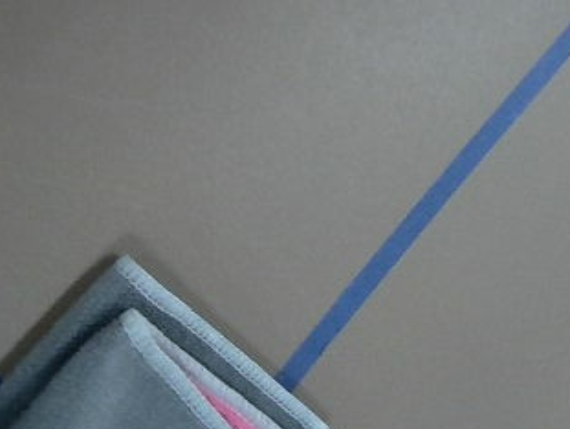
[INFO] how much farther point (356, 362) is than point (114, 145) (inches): 2
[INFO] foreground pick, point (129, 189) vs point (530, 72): point (129, 189)
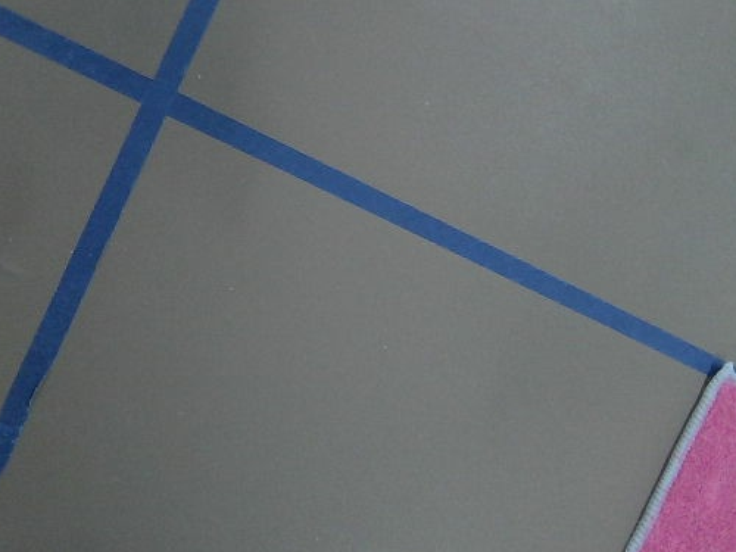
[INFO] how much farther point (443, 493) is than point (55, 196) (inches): 2
